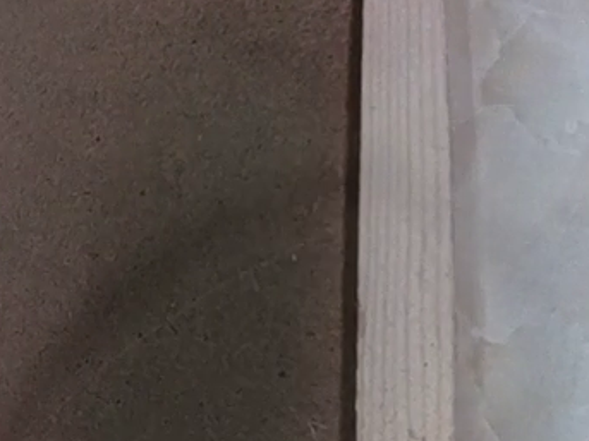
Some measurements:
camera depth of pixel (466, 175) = 118mm.
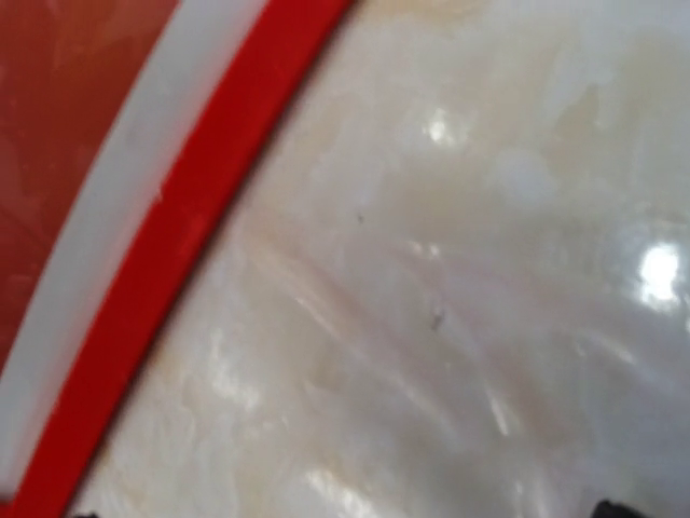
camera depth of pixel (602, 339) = 103mm.
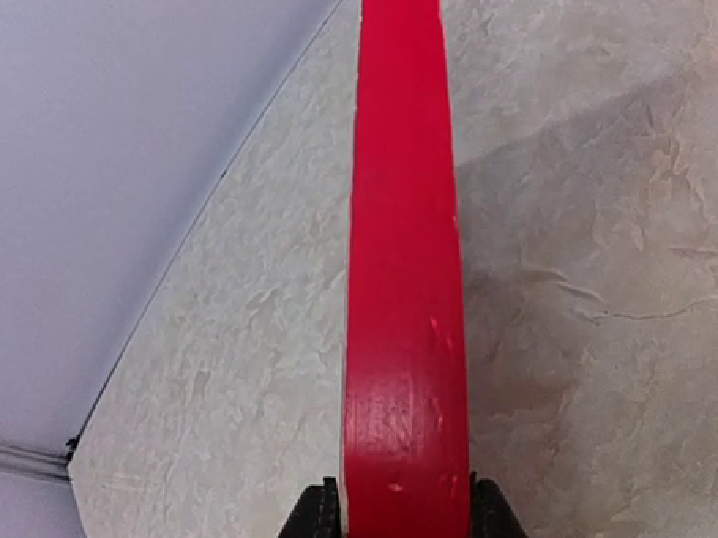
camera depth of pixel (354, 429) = 82mm.
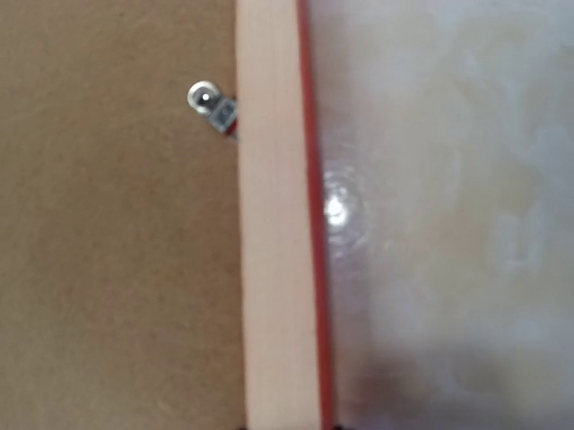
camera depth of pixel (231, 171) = 111mm.
